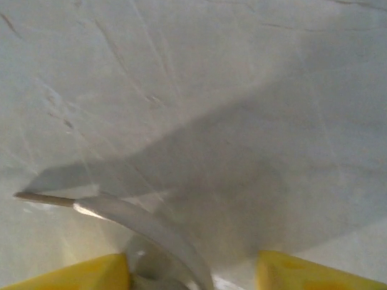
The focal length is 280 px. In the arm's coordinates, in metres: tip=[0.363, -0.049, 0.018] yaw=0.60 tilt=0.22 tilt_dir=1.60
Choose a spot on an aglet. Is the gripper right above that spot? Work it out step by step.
Aglet: pixel (38, 197)
Where the gripper would land: (189, 265)
Error right in the image ≈ -0.045 m
Error up in the image ≈ 0.026 m
Image right, in the arm's axes = (cos(yaw), sin(yaw)) = (cos(0.60), sin(0.60)) = (0.825, 0.565)
Image up, in the arm's axes = (-sin(yaw), cos(yaw)) = (-0.565, 0.825)
Move = error right * image right + error up * image up = -0.045 * (0.825, 0.565) + 0.026 * (-0.565, 0.825) = (-0.052, -0.004) m
New position = tip + move = (0.363, -0.049) + (-0.052, -0.004) = (0.311, -0.053) m
Length of the move = sqrt((-0.052)^2 + (-0.004)^2) = 0.052 m
Lined up (within 0.02 m)? 0.052 >= 0.02, so no
